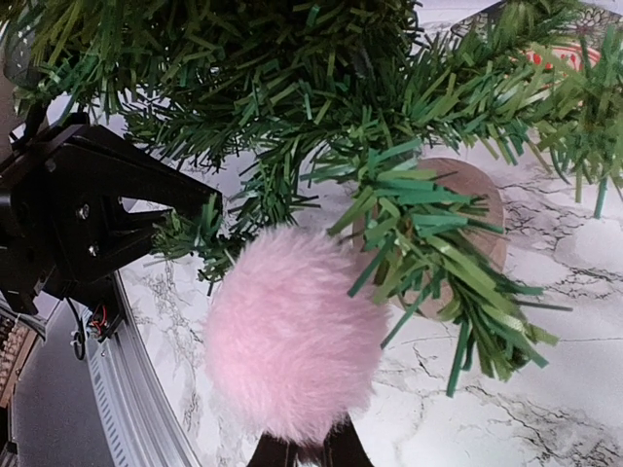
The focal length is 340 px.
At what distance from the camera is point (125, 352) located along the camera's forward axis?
0.39 meters

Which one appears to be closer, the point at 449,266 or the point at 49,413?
the point at 449,266

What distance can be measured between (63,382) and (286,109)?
1.993ft

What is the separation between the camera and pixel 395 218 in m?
0.08

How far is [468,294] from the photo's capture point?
61 millimetres

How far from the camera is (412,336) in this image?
223mm

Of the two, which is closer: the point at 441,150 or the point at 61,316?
the point at 441,150

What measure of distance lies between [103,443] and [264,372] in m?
0.43

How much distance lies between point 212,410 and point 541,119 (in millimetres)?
317

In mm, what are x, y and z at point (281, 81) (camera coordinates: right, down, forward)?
(-8, -54, 114)

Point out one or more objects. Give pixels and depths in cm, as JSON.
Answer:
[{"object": "pompom", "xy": [292, 336], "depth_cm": 6.9}]

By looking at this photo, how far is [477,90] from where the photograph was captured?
0.09m

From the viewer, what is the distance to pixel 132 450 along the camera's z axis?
0.29m

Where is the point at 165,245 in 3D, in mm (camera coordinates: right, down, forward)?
(-52, 6, 120)

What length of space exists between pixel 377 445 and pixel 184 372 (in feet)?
0.70

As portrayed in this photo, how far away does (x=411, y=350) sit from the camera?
217mm

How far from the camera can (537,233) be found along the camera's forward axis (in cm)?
20.9

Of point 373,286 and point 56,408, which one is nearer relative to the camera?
point 373,286
